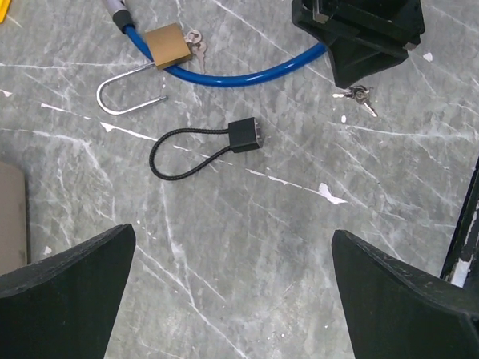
> Could you tell me the width of the rectangular brass padlock?
~44 mm
